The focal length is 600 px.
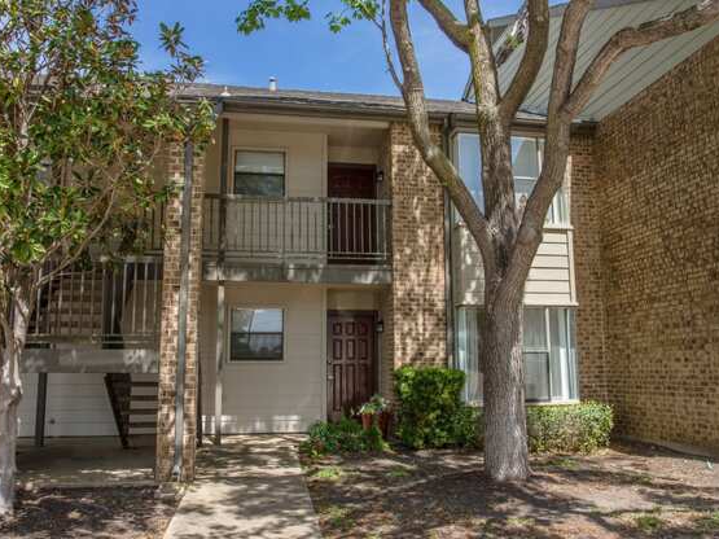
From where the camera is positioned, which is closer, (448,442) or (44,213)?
(44,213)

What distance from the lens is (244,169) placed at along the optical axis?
1206cm

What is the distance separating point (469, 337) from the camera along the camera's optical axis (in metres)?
10.6

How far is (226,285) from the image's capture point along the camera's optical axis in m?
11.7

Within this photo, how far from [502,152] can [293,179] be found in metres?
5.67

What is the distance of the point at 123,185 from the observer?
6649mm

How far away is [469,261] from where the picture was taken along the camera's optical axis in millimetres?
10641

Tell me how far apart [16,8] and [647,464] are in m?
9.73

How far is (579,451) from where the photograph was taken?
9708 millimetres

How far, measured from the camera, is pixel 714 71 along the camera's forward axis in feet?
29.1

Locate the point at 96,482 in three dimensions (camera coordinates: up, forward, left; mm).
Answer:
(-2681, 7579, 3307)

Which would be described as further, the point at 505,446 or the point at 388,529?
the point at 505,446

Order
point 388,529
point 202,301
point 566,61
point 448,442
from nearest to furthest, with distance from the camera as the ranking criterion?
point 388,529, point 566,61, point 448,442, point 202,301

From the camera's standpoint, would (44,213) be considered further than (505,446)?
No

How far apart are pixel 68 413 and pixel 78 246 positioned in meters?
6.05

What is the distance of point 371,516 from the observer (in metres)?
6.07

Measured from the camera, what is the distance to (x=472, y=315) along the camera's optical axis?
420 inches

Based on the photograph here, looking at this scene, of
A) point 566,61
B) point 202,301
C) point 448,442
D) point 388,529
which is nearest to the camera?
point 388,529

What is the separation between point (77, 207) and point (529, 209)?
492 cm

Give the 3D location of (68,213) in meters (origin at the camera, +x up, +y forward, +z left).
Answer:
(0.56, 6.01, 2.90)

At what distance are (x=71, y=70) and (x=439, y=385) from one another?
266 inches

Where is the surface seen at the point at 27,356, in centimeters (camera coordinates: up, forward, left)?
(-113, 781, 429)

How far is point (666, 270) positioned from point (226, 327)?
26.3ft
